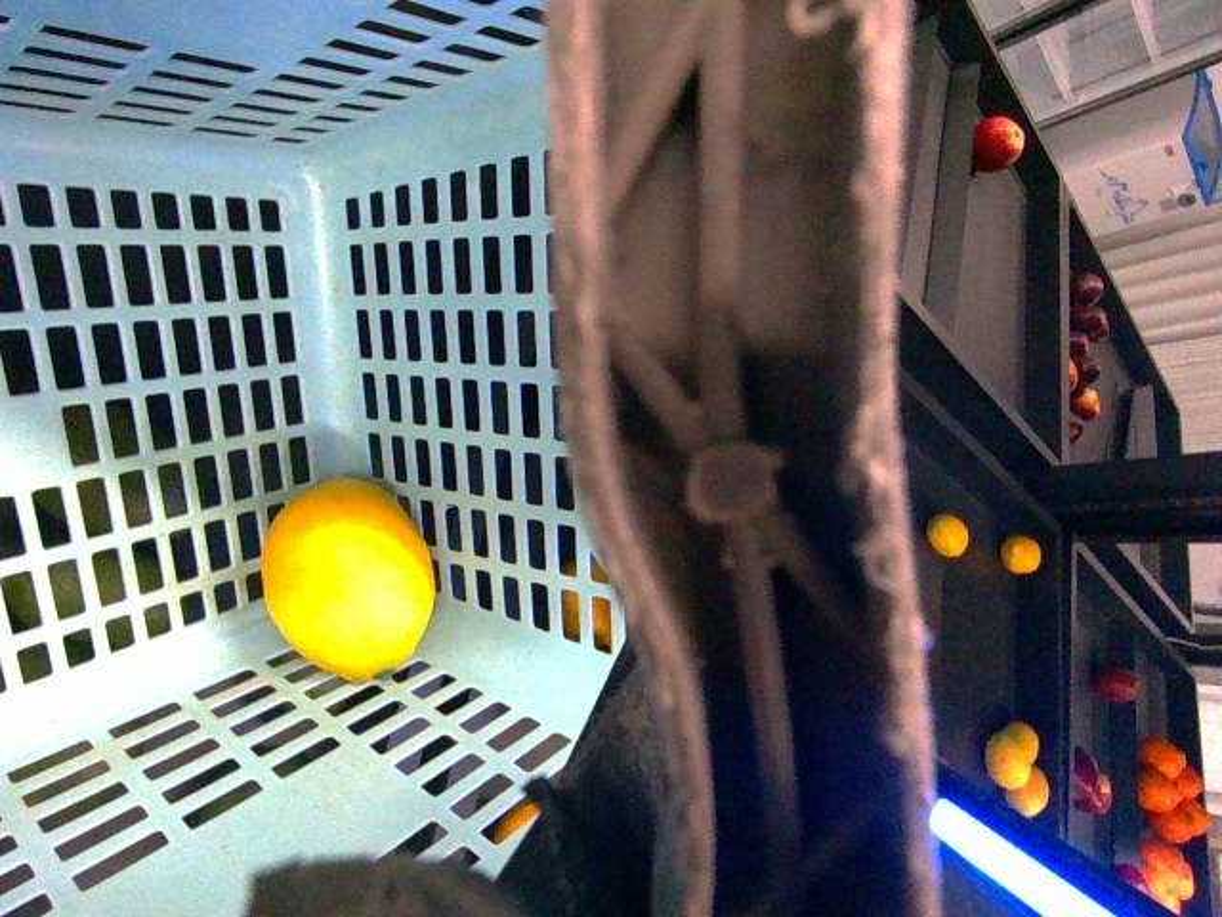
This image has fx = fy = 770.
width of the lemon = 2.5 inches
